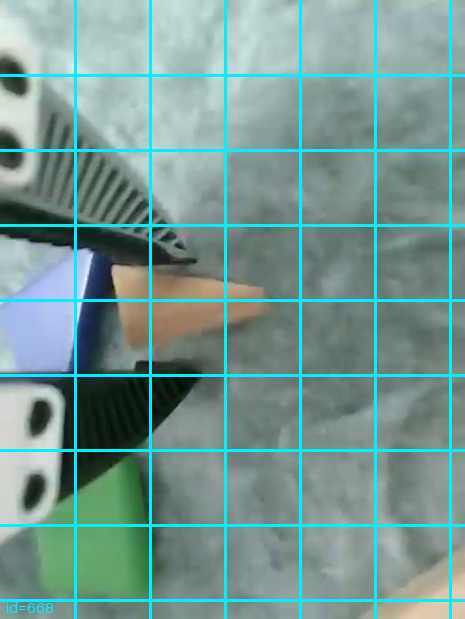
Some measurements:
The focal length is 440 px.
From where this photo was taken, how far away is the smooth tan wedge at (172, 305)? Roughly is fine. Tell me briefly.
That's 117 millimetres.
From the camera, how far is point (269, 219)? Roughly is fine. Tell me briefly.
109 millimetres.
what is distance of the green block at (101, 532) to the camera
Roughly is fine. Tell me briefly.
Somewhere near 118 millimetres.
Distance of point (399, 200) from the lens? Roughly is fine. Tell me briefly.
Somewhere near 97 millimetres.
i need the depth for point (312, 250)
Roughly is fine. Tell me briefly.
Somewhere near 105 millimetres.
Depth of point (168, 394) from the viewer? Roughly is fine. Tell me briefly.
Around 111 millimetres.
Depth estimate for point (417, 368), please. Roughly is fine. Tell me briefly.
The depth is 94 millimetres.
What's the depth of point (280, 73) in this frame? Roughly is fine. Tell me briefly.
I'd estimate 108 millimetres.
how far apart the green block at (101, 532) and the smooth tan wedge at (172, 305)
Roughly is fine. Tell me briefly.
It comes to 64 millimetres.
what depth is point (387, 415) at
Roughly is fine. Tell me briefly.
Estimated at 96 millimetres.
